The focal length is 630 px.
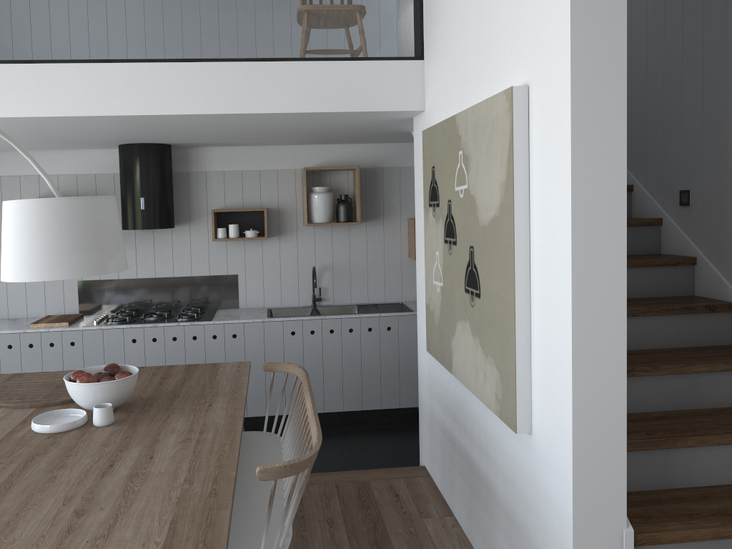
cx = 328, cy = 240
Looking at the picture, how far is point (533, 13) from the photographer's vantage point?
2.12m

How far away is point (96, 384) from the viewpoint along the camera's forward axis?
104 inches

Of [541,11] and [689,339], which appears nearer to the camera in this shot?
[541,11]

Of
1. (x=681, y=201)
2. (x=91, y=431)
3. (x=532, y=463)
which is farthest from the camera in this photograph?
(x=681, y=201)

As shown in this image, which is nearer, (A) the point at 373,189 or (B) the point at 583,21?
(B) the point at 583,21

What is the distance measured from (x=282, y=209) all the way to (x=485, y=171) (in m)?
3.17

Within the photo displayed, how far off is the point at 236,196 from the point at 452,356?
116 inches

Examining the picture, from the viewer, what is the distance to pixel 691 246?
3157 millimetres

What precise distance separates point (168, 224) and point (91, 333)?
1.02 meters

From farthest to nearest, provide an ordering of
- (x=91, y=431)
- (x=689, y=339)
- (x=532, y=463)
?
(x=689, y=339) → (x=91, y=431) → (x=532, y=463)

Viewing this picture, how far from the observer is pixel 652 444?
89.1 inches

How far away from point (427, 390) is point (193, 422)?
1.64 meters

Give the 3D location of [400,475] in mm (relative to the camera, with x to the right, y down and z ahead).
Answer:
(430, 1404, 3784)

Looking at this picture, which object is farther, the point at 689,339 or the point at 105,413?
the point at 689,339

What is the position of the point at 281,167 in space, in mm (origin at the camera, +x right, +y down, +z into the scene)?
(-419, -631, 5460)

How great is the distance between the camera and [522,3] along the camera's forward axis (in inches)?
87.0

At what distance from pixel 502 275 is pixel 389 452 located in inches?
101

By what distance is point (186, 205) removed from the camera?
539 cm

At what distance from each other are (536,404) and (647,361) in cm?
74

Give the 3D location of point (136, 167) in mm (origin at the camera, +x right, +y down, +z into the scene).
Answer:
(-1507, -570, 4935)

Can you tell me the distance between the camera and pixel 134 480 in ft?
6.77

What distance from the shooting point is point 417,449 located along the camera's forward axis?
4510 mm

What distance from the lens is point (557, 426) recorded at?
2.03m
